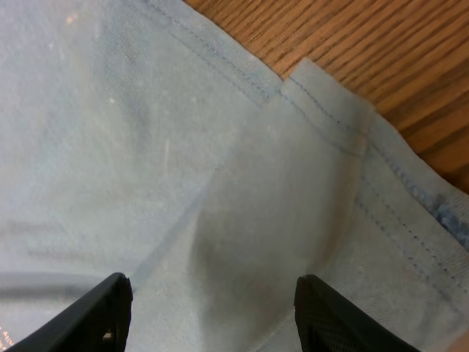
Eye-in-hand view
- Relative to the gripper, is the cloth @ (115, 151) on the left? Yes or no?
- yes
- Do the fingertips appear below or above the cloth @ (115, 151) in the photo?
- below
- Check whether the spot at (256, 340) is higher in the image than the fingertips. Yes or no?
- no
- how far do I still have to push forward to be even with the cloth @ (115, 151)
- 81 mm
